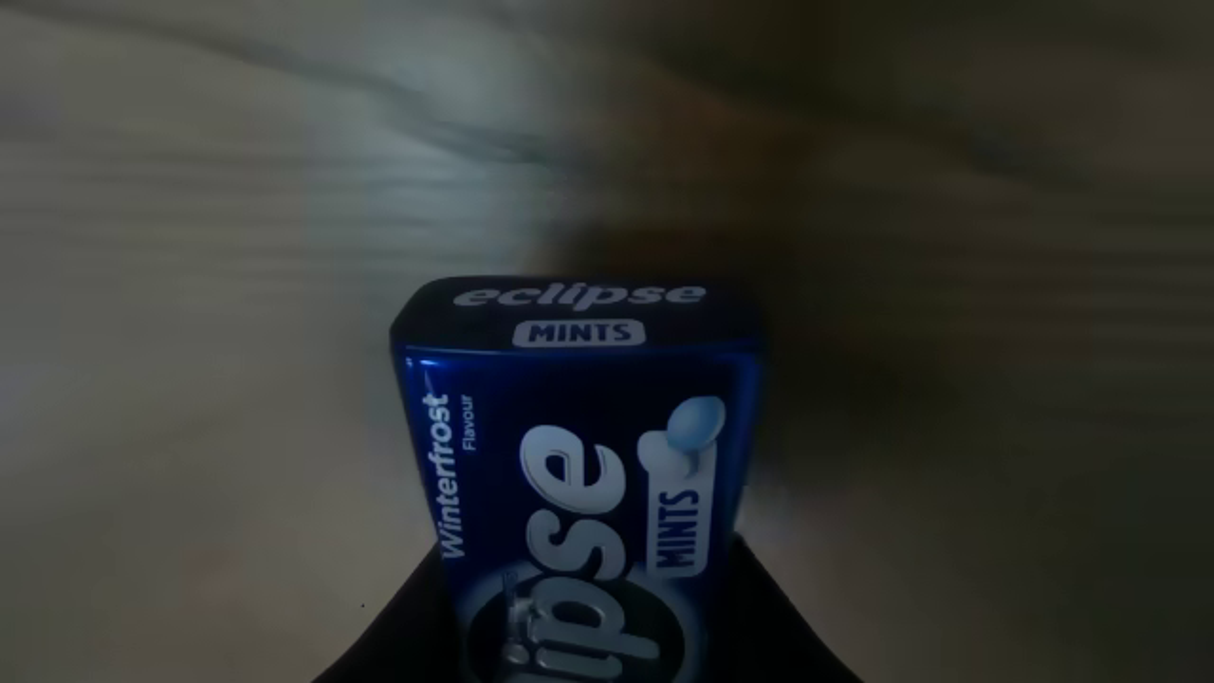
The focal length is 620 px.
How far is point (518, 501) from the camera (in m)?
0.064
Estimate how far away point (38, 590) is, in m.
0.147
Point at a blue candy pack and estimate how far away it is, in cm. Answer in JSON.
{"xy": [579, 382], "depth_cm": 5.9}
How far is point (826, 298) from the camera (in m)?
0.111
